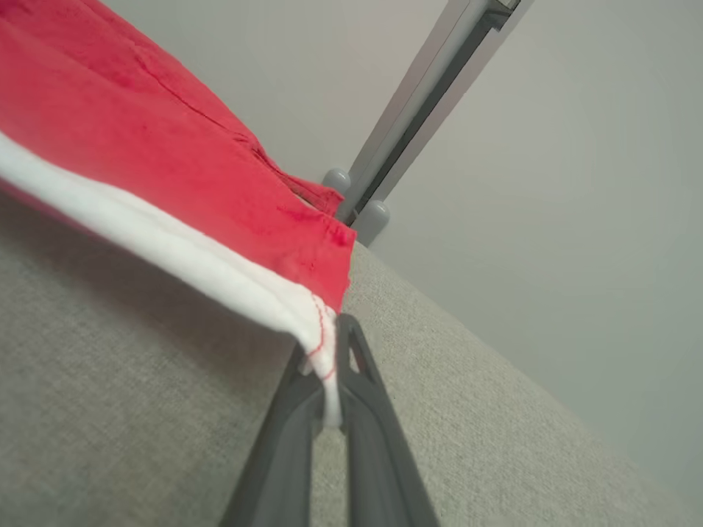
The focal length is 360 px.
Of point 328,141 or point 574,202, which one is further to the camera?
point 328,141

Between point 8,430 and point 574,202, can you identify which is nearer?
point 8,430

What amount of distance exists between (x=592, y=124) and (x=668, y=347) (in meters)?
0.31

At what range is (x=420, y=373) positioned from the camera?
0.19 meters

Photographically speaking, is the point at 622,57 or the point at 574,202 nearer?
the point at 622,57

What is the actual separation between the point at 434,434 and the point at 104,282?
153 mm

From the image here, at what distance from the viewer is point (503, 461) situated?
0.17 meters

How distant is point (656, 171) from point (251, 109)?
0.52m

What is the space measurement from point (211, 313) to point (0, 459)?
0.08 m

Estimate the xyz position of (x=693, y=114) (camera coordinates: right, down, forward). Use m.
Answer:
(0.331, -0.145, 0.373)

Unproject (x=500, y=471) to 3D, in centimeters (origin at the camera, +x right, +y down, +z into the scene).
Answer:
(7.1, 9.8, 16.8)

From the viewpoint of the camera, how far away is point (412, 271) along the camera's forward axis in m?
0.58

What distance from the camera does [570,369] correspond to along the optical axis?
21.75 inches

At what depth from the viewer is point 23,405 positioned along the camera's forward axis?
0.09 metres

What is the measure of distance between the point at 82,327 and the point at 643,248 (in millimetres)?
545

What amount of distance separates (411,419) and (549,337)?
0.47 m

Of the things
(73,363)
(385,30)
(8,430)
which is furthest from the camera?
(385,30)

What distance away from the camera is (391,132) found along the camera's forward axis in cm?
50.2

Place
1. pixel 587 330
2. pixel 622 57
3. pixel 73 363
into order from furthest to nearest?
pixel 587 330
pixel 622 57
pixel 73 363

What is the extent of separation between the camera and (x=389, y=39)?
447mm

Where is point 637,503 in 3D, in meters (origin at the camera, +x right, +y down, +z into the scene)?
(0.169, 0.141, 0.208)

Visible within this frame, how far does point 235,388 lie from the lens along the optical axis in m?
0.13

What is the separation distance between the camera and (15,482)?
3.17 inches
